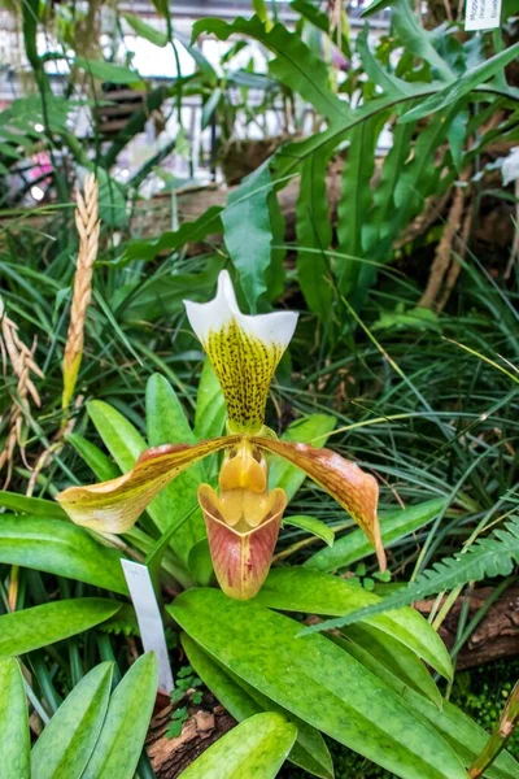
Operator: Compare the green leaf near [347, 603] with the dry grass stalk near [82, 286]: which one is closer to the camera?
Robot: green leaf
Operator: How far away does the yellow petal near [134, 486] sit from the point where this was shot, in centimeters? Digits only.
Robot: 34.8
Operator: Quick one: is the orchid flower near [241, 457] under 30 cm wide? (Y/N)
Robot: Y.
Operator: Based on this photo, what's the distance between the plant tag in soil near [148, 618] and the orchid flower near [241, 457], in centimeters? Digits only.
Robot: 7.2
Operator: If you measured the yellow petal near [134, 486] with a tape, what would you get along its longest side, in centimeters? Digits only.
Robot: 6.8
